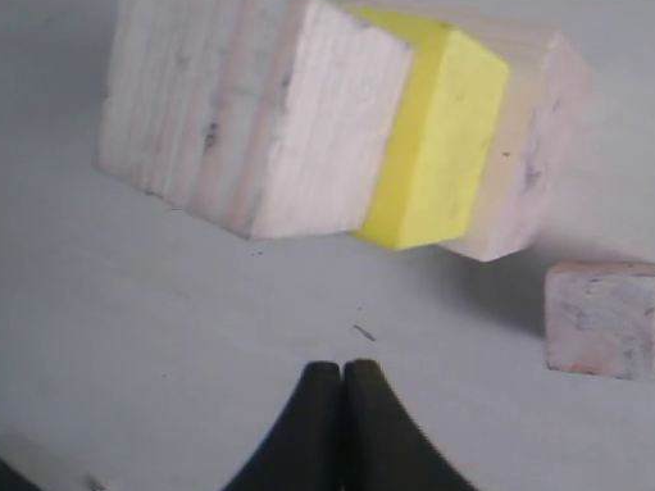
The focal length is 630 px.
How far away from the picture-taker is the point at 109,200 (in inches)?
16.59

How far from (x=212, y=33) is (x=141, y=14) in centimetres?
2.0

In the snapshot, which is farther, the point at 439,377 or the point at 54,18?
the point at 54,18

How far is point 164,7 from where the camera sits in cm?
13.5

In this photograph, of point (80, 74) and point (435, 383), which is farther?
point (80, 74)

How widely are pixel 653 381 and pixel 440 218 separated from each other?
0.107 meters

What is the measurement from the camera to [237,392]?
1.246 feet

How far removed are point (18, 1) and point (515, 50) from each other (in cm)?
38.4

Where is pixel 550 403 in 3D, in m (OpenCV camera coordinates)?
(0.100, 0.071, 0.285)

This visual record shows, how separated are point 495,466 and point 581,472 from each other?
0.126 feet

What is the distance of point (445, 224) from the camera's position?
19.6 centimetres

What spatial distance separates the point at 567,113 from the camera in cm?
24.5

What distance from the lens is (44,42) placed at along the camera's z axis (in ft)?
1.434

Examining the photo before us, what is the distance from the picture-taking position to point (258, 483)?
76mm

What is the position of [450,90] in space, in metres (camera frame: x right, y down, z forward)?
(0.032, -0.041, 0.166)

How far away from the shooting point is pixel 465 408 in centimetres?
30.6

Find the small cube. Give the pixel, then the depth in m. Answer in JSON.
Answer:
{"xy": [604, 319], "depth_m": 0.233}

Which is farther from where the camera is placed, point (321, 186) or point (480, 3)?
point (480, 3)
